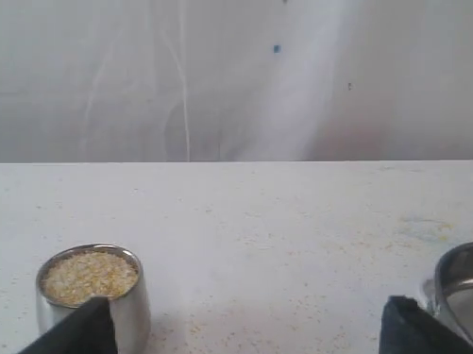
end effector lateral offset to the small steel cup located at (x=128, y=309):
7.5 centimetres to the left
the small steel cup located at (x=128, y=309) distance along gripper axis:
15.7 centimetres
